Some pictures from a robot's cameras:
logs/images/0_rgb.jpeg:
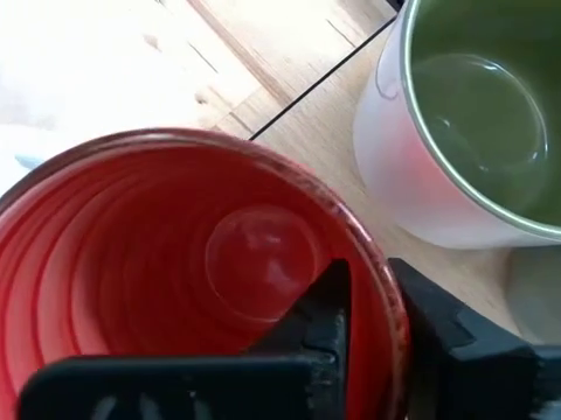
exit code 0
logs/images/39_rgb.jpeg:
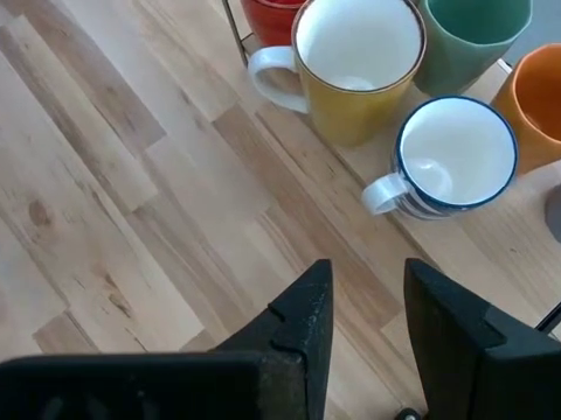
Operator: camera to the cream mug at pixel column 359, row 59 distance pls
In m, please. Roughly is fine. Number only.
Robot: 0.27
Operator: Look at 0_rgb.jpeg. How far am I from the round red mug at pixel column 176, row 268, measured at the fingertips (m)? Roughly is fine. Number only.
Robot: 0.07
